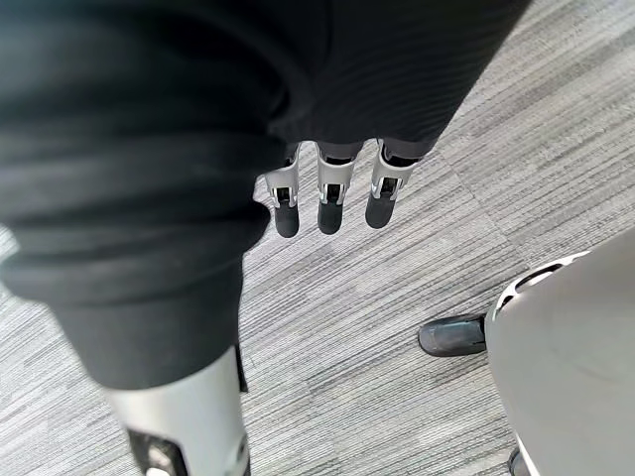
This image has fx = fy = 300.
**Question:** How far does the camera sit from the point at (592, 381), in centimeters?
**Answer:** 15.6 centimetres

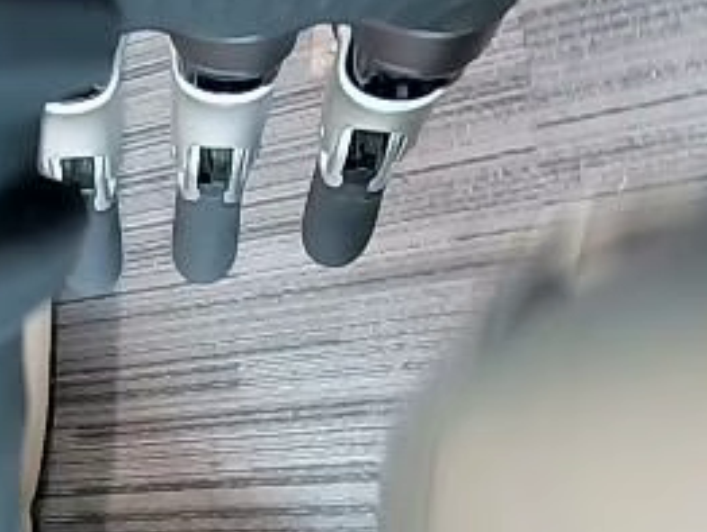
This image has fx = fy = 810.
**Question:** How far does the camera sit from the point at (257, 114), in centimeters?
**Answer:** 15.3 centimetres

